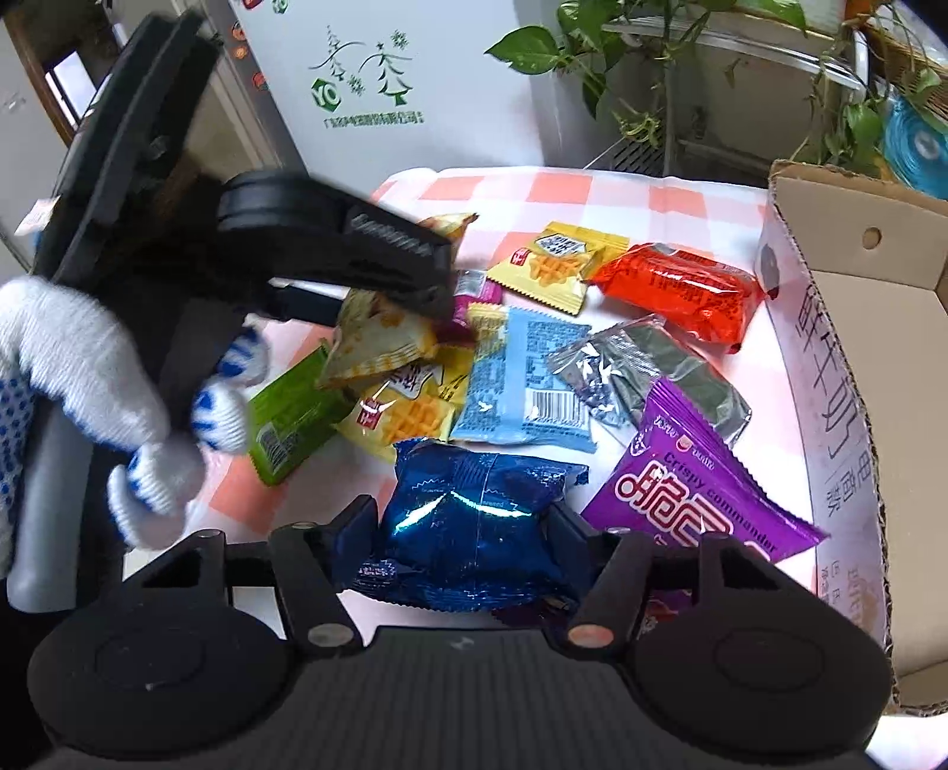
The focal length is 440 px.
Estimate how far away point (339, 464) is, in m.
0.24
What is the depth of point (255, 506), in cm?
23.4
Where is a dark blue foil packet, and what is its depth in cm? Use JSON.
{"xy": [459, 541], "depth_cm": 11.6}
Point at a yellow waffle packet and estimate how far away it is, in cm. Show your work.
Pixel: (419, 399)
Endpoints: (351, 441), (468, 380)
Apparent span = √((468 - 351)² + (441 - 380)²) = 132 px
Actual span ≈ 7.0 cm
Distance = focal length · actual span / apparent span = 440 · 7.0 / 132 = 23.3 cm
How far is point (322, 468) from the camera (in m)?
0.24
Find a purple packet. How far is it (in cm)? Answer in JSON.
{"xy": [679, 485], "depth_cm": 14.2}
